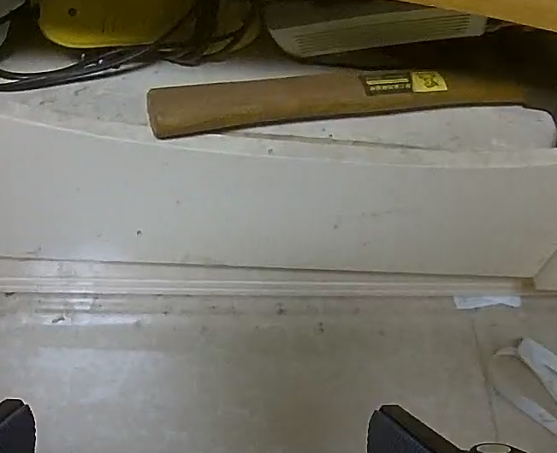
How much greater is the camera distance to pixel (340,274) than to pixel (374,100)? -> From the viewpoint, pixel (340,274) is farther than pixel (374,100) by approximately 11.1cm.
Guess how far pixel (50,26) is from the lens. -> From the viewpoint of this photo, pixel (50,26) is 34.8cm away.
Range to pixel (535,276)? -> Seen from the camera, pixel (535,276) lies at a depth of 51.1cm.
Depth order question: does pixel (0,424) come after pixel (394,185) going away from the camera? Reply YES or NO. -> NO
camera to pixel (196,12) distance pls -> Measured from the camera, pixel (196,12) is 37.7cm away.
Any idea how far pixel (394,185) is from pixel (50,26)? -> The distance from pixel (394,185) to pixel (50,26) is 23.3cm.
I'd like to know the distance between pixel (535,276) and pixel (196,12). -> The direct distance between pixel (535,276) and pixel (196,12) works out to 34.5cm.
